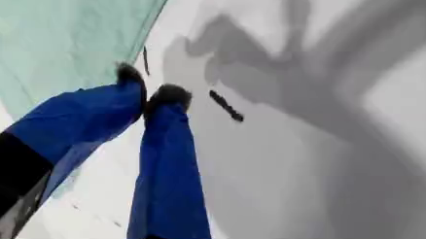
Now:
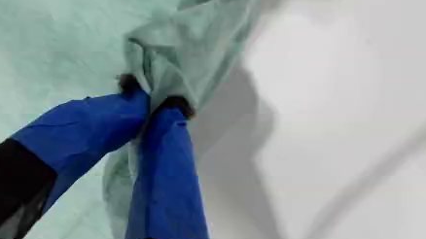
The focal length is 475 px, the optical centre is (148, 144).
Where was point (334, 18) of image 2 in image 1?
out of view
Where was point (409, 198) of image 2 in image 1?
out of view
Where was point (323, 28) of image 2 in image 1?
out of view
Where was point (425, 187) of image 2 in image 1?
out of view
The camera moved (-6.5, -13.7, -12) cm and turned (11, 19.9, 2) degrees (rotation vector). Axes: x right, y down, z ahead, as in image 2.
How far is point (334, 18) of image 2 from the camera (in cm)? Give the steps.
Same point in image 1: out of view, so can't triangulate
Depth ≈ 20.4 cm
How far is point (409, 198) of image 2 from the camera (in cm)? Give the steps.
Same point in image 1: out of view, so can't triangulate
Depth ≈ 21.3 cm
